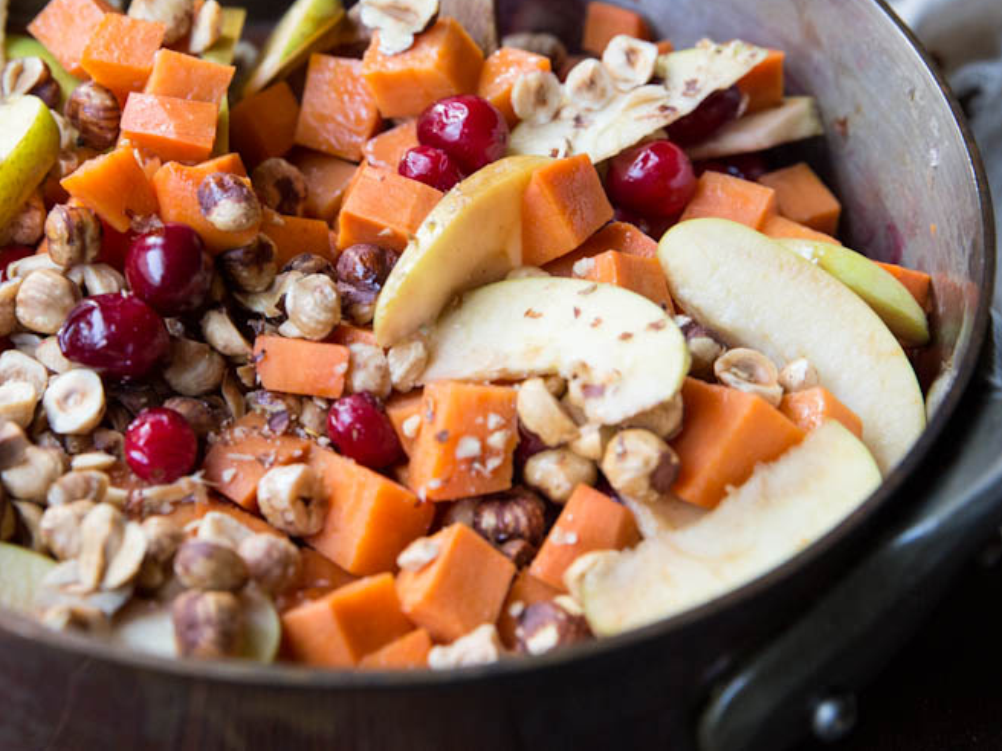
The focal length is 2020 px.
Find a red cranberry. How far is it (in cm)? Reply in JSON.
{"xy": [115, 335], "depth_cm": 39.2}
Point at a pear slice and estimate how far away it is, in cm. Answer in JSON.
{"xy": [732, 535], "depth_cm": 36.7}
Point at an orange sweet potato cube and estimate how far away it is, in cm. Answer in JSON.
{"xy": [345, 623], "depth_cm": 36.3}
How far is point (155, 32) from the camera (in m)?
0.451
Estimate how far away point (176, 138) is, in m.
0.427
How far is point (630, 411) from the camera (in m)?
0.380
